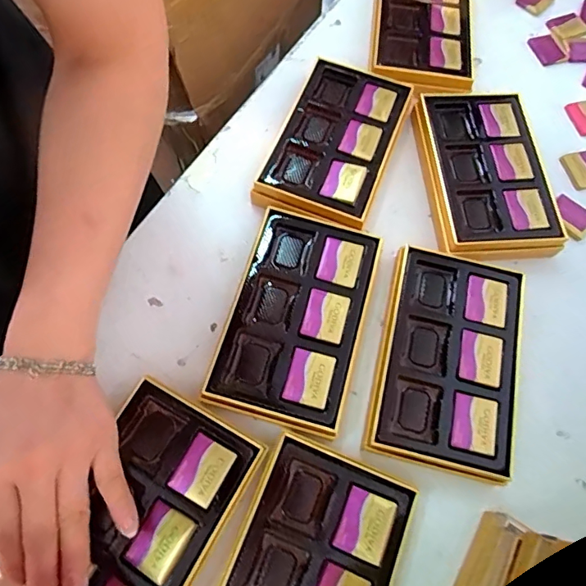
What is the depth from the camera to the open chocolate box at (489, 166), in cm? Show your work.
Edge pixels: (489, 94), (489, 259)
Real size across the line of sight ≈ 15.2 cm
Apparent size = 259 - 94 = 165 px
Focal length ≈ 480 px
Depth = focal length * real size / apparent size = 480 * 15.2 / 165 = 44.2 cm
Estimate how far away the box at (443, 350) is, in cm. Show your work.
Edge pixels: (474, 261), (437, 467)
Real size across the line of sight ≈ 16.3 cm
Apparent size = sqrt((474 - 437)^2 + (467 - 261)^2) = 209 px
Depth = focal length * real size / apparent size = 480 * 16.3 / 209 = 37.4 cm
